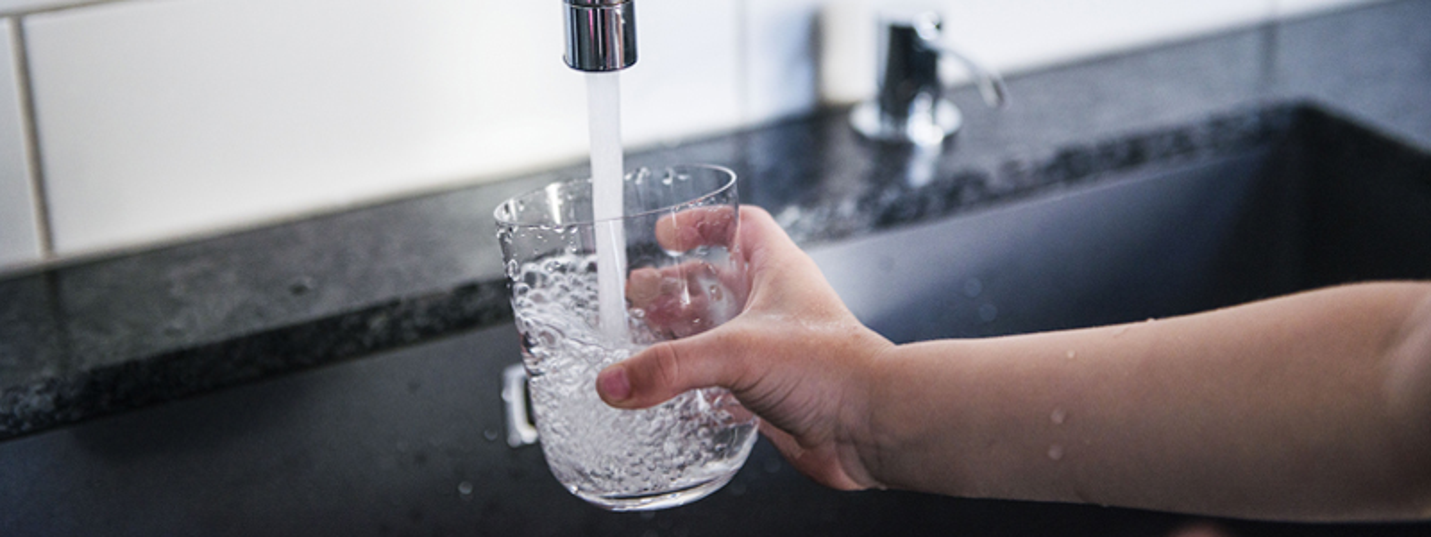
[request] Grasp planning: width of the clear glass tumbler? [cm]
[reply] Probably around 6.9 cm.
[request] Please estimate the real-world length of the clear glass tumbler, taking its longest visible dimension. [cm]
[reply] I make the clear glass tumbler about 10.3 cm.
